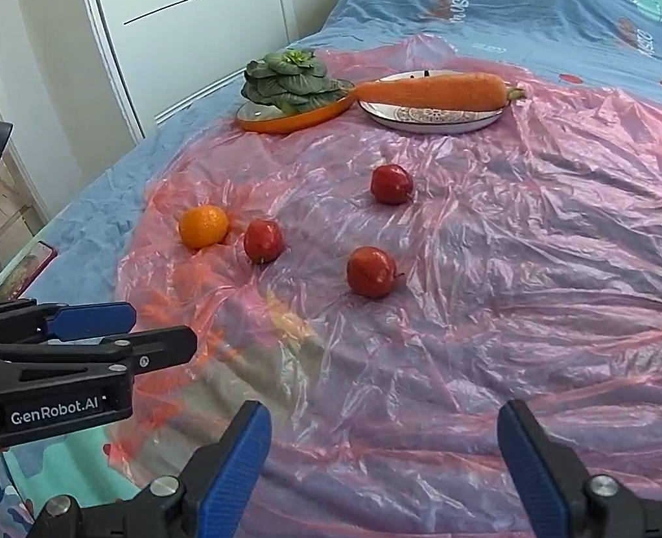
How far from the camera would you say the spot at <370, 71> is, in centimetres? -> The spot at <370, 71> sits about 57.0 centimetres away.
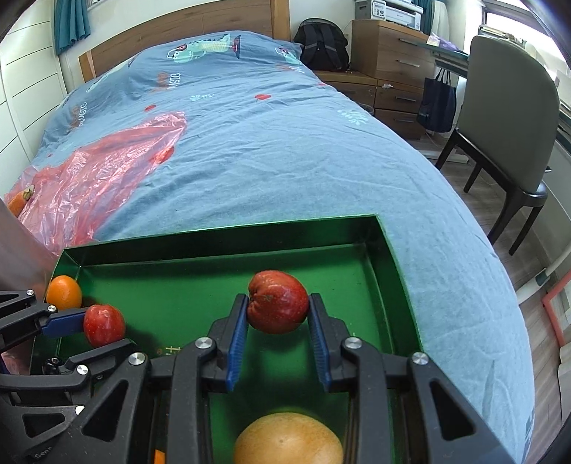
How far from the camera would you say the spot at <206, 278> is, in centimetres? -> The spot at <206, 278> sits about 16.1 centimetres away.
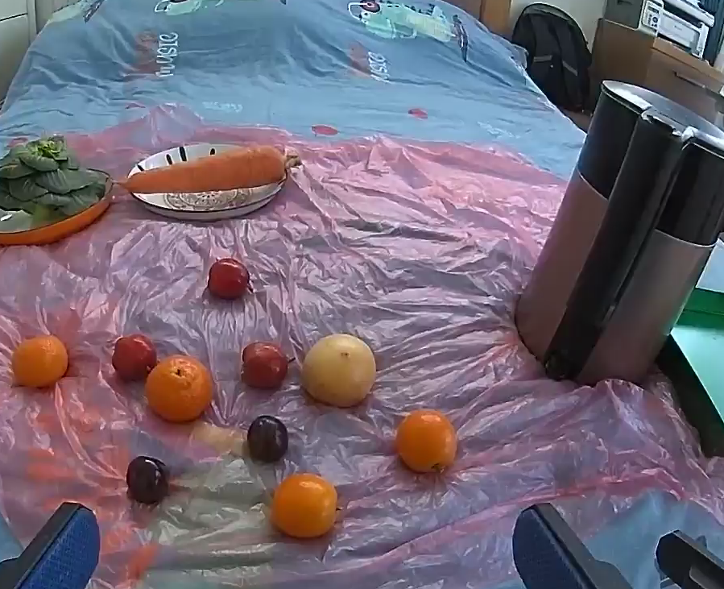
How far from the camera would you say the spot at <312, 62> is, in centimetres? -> The spot at <312, 62> sits about 111.2 centimetres away.
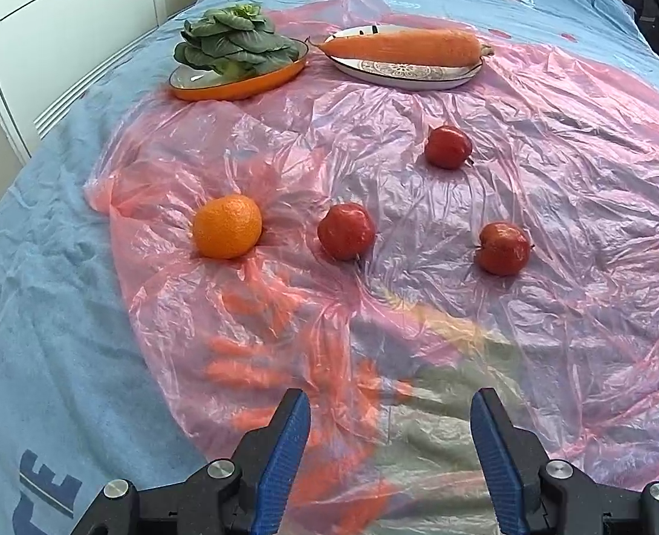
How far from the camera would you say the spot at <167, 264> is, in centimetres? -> The spot at <167, 264> sits about 21.5 centimetres away.
